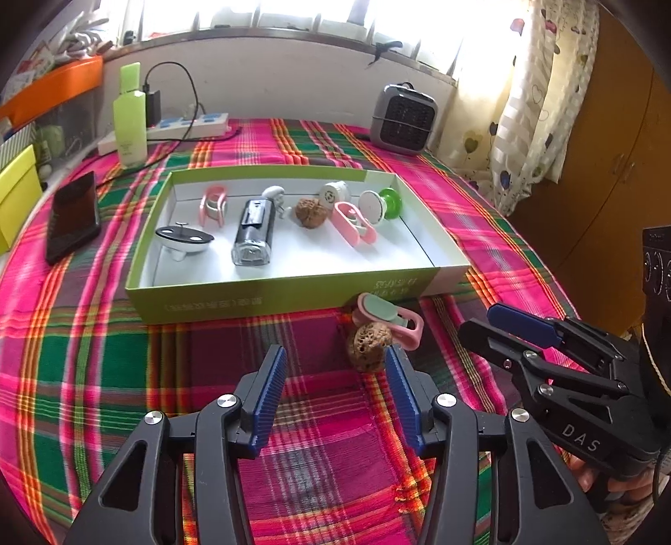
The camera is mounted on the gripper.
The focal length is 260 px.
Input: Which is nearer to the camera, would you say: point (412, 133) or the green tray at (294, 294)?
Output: the green tray at (294, 294)
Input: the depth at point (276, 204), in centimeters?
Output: 22.1 centimeters
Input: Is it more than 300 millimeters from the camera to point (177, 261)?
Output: no
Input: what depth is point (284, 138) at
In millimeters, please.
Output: 382 millimeters
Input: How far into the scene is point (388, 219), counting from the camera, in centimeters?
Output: 26.5 centimeters
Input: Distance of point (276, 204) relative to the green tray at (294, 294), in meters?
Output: 0.109 meters
